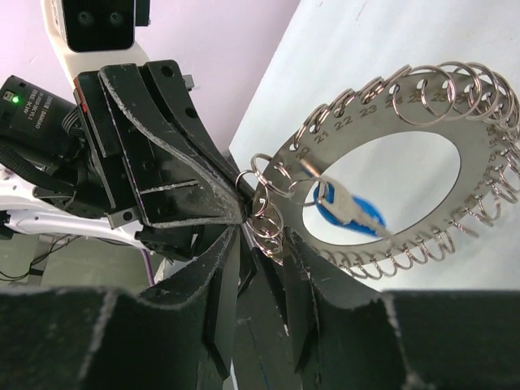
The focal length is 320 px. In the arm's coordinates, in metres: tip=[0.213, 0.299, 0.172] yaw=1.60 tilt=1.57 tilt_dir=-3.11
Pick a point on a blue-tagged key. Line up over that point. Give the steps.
Blue-tagged key: at (345, 210)
Going straight down, the gripper lands at: (457, 299)
Offset right in the picture ≈ 0.018 m, after correcting for the viewing angle (in raw pixels, the point is left of the landing spot)
Offset up in the picture ≈ 0.018 m
Picture right, in the arm's axes = (cos(yaw), sin(yaw)) = (cos(1.60), sin(1.60)) = (-0.029, 1.000)
Picture up, in the arm's axes = (-sin(yaw), cos(yaw)) = (-1.000, -0.029)
Move = offset right × picture right + offset up × picture up = 0.018 × (-0.029, 1.000) + 0.018 × (-1.000, -0.029) = (-0.019, 0.017) m
New position = tip + move = (0.213, 0.299) + (-0.019, 0.017) = (0.194, 0.316) m
Distance to move = √((-0.019)² + 0.017²) = 0.025 m
Lined up before moving (within 0.02 m)? 0.025 ≥ 0.02, so no
